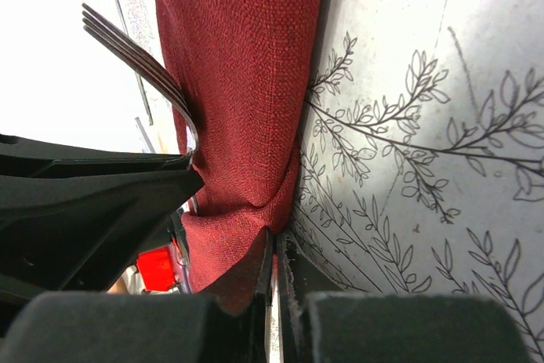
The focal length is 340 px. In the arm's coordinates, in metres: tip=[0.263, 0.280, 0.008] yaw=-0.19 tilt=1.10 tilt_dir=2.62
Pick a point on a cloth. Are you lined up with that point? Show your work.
Cloth: at (247, 94)
Going straight down, the gripper lands at: (275, 233)
Gap right in the image ≈ 0.003 m
Gap up in the image ≈ 0.065 m
Image right, in the arm's axes = (cos(yaw), sin(yaw)) = (cos(-0.19), sin(-0.19)) = (0.982, -0.189)
Image up, in the arm's axes = (-sin(yaw), cos(yaw)) = (0.189, 0.982)
Move = gap right × image right + gap up × image up = 0.003 × (0.982, -0.189) + 0.065 × (0.189, 0.982) = (0.015, 0.063) m
Goal = tip + move = (0.263, 0.280) + (0.015, 0.063) = (0.278, 0.343) m
Length of the move = √(0.015² + 0.063²) = 0.065 m
Lined up (within 0.02 m)? 0.065 ≥ 0.02, so no
